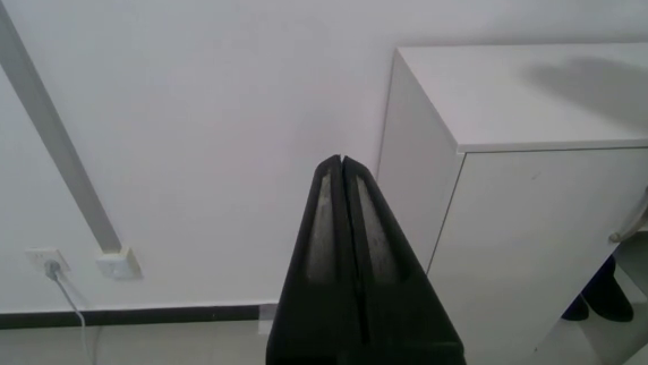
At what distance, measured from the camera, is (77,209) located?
627mm

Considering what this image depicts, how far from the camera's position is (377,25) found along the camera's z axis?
1.578ft

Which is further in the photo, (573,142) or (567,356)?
(567,356)

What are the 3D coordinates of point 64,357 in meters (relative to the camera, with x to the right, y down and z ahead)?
(-0.575, 0.387, 0.801)

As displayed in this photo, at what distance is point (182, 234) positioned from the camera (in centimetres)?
68.4

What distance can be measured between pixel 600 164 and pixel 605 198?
0.05 m

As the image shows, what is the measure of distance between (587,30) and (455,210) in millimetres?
367

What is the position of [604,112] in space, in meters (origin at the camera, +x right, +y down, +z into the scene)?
(0.252, -0.063, 0.344)

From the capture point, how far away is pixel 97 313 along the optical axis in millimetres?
818

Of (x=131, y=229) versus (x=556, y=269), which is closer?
(x=556, y=269)

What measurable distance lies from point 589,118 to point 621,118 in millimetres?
30

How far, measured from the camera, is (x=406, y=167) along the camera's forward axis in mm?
463

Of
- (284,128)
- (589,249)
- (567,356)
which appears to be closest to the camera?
(589,249)

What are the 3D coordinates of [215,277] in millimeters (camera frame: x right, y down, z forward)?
(-227, 198, 774)

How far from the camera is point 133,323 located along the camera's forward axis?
84.6 cm

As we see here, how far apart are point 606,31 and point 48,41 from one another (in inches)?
28.71

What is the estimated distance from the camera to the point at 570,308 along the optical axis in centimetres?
58.1

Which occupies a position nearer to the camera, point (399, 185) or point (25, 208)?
point (399, 185)

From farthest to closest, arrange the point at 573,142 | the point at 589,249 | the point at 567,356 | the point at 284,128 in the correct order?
1. the point at 567,356
2. the point at 284,128
3. the point at 589,249
4. the point at 573,142

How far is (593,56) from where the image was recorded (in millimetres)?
457

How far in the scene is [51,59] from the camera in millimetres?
473

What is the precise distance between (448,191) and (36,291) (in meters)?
0.87

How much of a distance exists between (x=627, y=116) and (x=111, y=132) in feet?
2.03
